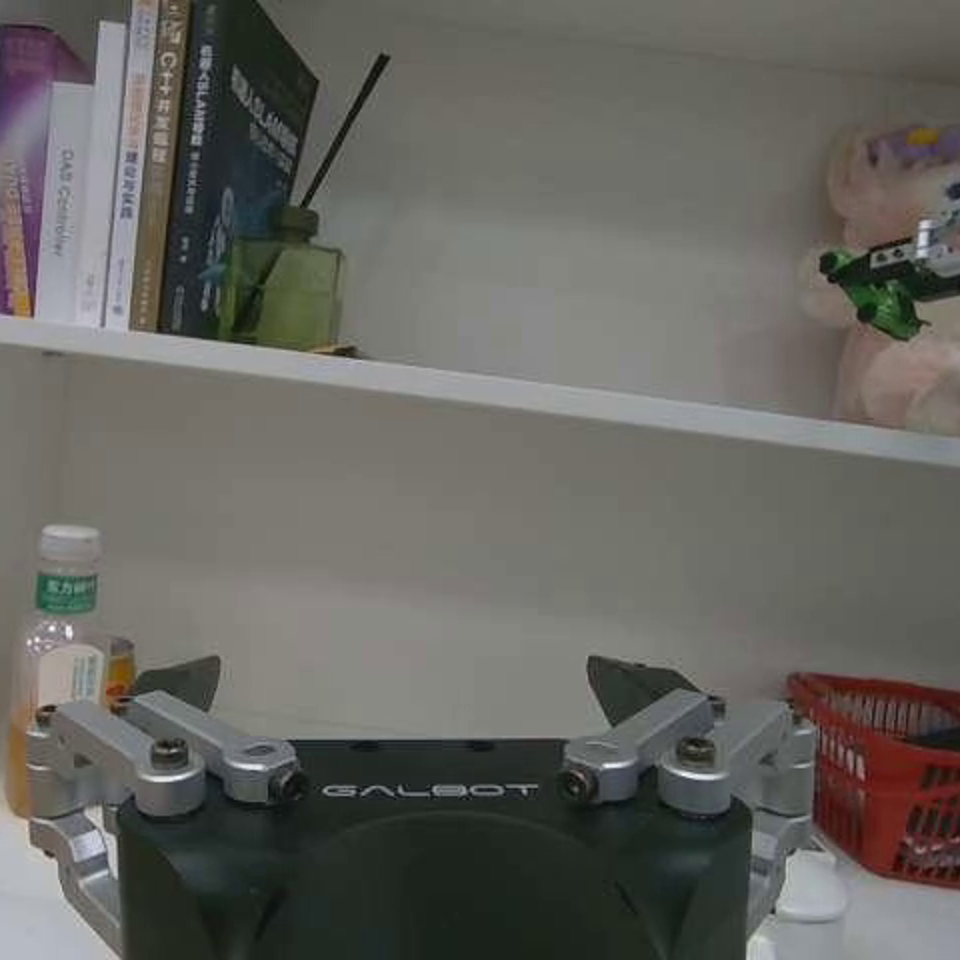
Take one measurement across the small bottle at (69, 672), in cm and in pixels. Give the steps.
Real span ≈ 6.3 cm
Edges: (14, 668), (105, 675)
Span in the image = √((105 − 14)² + (675 − 668)²) = 91 px
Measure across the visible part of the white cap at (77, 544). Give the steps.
Real span ≈ 4.0 cm
Edges: (39, 544), (99, 544)
Span in the image = 99 − 39 = 60 px
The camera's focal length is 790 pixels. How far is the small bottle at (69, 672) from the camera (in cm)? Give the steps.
Depth = focal length × real span / span in the image = 790 × 6.3 / 91 = 54.7 cm
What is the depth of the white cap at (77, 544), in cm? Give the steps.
Depth = focal length × real span / span in the image = 790 × 4.0 / 60 = 52.7 cm
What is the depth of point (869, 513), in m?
0.752
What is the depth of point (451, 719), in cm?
78.2
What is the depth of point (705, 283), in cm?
73.2
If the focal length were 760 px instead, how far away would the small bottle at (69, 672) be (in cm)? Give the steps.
Depth = focal length × real span / span in the image = 760 × 6.3 / 91 = 52.6 cm
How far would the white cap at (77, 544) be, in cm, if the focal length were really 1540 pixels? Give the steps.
Depth = focal length × real span / span in the image = 1540 × 4.0 / 60 = 102.7 cm
